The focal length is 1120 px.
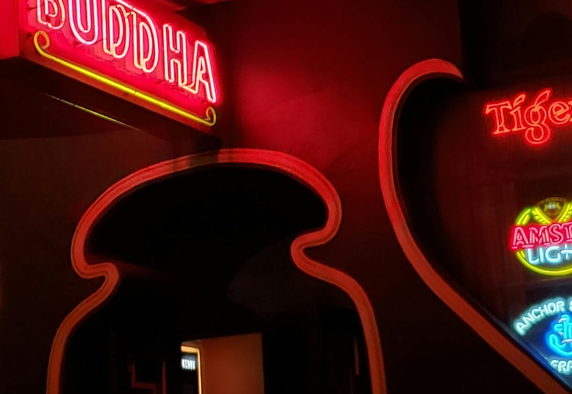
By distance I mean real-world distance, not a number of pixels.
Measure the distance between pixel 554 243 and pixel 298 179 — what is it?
1.82 metres

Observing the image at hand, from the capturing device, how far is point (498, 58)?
24.9 feet

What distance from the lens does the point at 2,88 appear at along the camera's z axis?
28.8 feet

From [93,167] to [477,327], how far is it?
326cm

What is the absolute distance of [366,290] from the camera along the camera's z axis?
7.44m

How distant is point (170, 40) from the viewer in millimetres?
7386

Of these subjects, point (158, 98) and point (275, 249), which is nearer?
point (158, 98)

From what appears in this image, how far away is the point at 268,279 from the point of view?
8.91 m

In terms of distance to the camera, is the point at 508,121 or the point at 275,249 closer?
the point at 508,121

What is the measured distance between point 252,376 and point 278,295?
2.40 feet

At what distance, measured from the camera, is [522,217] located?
731 cm

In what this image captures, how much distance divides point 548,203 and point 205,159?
2.44 meters

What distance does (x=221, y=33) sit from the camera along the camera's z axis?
8279 millimetres

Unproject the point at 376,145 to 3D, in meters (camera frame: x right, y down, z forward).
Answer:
(0.61, -0.35, 7.57)

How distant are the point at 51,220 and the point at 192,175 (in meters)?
1.25

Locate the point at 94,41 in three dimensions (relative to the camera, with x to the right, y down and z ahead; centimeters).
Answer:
(-113, -92, 664)

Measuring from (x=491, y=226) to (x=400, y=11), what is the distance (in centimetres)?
159

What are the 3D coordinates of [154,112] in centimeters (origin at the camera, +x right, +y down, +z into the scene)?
(-83, -53, 706)

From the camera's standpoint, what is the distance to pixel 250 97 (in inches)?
319

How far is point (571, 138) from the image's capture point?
7221mm

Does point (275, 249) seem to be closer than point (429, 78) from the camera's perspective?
No
